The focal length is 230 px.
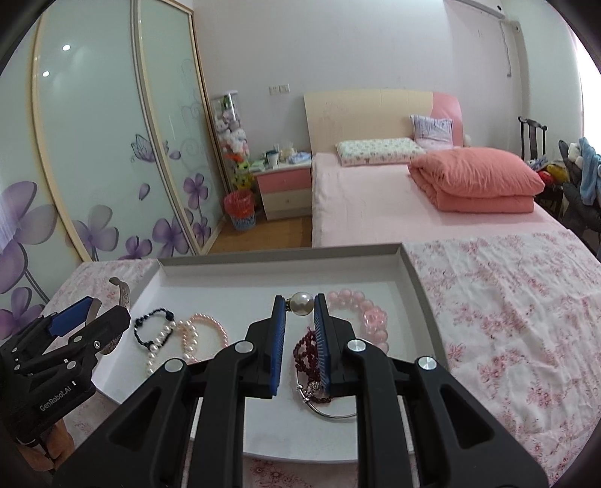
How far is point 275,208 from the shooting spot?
1954mm

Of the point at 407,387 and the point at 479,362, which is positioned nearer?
the point at 407,387

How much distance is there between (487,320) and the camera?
0.165 meters

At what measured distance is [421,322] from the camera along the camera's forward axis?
0.173m

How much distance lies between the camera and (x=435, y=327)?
14.7cm

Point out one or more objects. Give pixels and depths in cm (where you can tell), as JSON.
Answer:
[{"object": "thin silver bangle", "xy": [331, 415]}, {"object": "pink crystal bracelet", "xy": [370, 315]}, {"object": "large pearl ornament", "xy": [302, 303], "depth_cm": 12.7}, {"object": "garnet strand", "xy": [306, 351]}, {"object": "dark beaded bracelet", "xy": [151, 326]}]

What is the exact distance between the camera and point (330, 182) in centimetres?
137.1

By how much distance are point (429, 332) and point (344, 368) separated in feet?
0.422

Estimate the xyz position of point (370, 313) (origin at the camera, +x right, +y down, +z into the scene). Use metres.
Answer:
(0.063, 0.063, 0.196)

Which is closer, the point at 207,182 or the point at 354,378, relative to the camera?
the point at 354,378

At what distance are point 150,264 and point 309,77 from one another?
6.506ft

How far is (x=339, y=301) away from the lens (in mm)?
219

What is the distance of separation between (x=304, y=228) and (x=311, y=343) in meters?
1.661

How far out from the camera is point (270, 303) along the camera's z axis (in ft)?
0.791

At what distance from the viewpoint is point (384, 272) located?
244mm

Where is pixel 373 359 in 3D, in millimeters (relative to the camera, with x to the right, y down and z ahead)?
(23, 37, 65)

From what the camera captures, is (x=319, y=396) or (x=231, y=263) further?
(x=231, y=263)

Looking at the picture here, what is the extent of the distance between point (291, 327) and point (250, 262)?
100 millimetres
